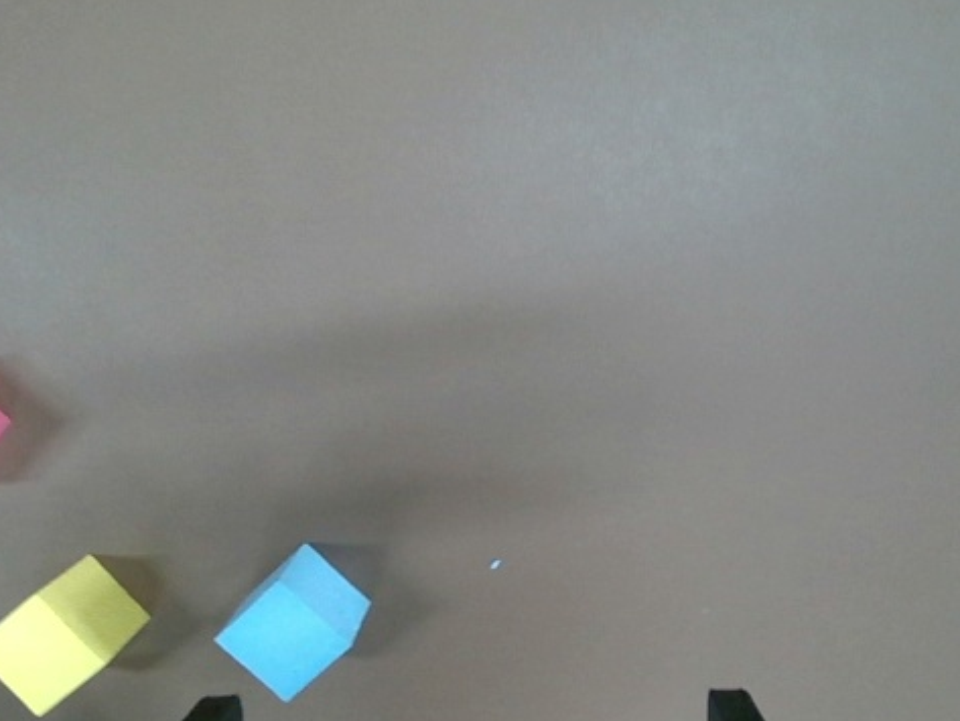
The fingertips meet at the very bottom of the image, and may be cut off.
the light blue foam cube near <301, 620> approach depth from the fingertips:
30.2 cm.
end effector to the yellow block near <65, 630> axial:
30.6 cm.
the light blue foam cube near <301, 620> horizontal side vs hand:
Left.
the yellow block near <65, 630> left/right of gripper:
Left.
